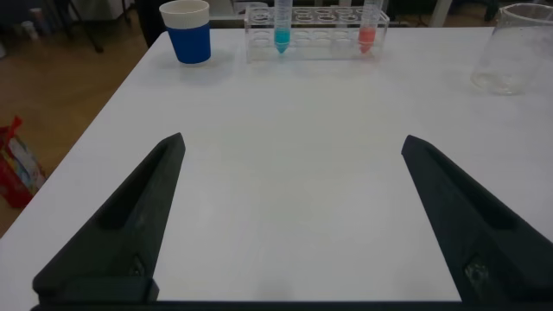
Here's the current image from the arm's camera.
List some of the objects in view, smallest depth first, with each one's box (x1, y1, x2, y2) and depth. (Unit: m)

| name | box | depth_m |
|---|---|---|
| clear glass beaker | [471, 3, 553, 94] | 0.362 |
| blue and white cup | [159, 0, 211, 65] | 0.423 |
| plastic centrifuge tube | [359, 0, 383, 54] | 0.451 |
| plastic centrifuge tube | [274, 0, 293, 54] | 0.475 |
| clear plastic tube rack | [245, 7, 389, 62] | 0.580 |
| red snack bag | [0, 117, 45, 208] | 1.049 |

